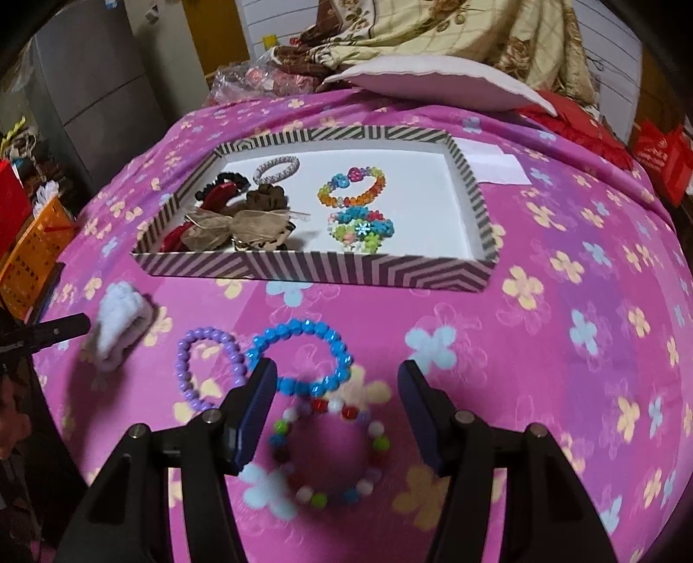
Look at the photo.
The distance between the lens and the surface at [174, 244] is 22.7 cm.
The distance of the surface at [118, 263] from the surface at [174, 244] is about 14.2 cm.
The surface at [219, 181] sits 30.1 cm from the camera.
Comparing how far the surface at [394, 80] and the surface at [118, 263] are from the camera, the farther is the surface at [394, 80].
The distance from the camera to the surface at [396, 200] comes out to 24.7 cm.
